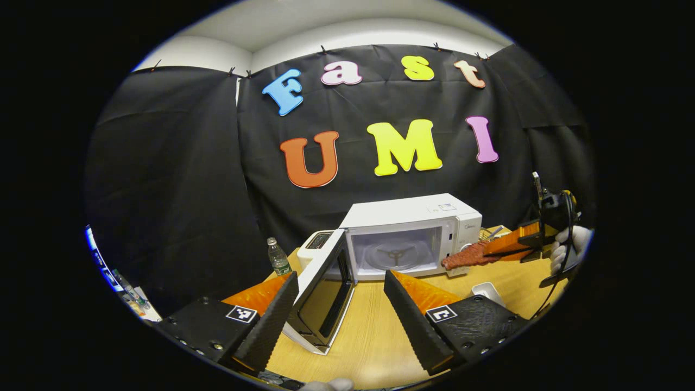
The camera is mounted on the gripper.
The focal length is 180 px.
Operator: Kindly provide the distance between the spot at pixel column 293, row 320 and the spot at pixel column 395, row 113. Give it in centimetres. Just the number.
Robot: 91.8
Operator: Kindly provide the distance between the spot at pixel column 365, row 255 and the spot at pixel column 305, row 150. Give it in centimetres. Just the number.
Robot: 59.7
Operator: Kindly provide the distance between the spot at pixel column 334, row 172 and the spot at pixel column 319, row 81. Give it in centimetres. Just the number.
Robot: 59.1
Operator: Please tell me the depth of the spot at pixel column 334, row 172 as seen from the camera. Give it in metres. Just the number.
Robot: 0.799
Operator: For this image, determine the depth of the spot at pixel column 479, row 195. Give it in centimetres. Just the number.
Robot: 72.4
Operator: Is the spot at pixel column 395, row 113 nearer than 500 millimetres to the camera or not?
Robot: no
